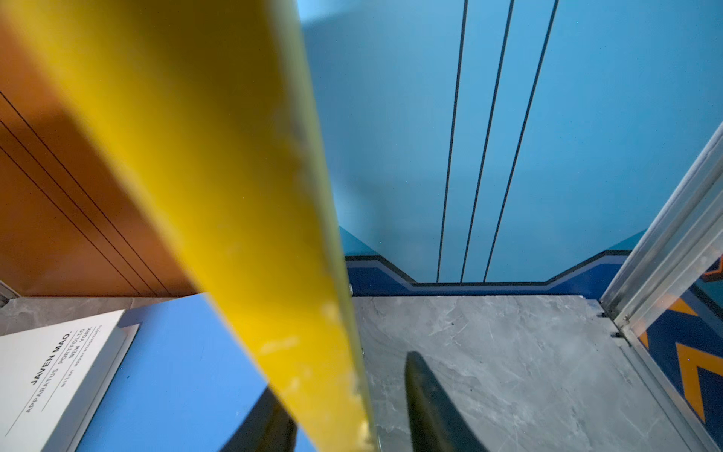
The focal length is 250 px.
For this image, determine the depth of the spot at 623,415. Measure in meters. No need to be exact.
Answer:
0.28 metres
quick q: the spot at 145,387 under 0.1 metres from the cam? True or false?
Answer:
false
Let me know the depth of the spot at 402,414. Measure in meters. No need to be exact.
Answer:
0.31 metres
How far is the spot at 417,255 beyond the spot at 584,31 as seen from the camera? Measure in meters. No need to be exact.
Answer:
0.17 metres
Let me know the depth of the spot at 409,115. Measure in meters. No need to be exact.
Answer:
0.27 metres
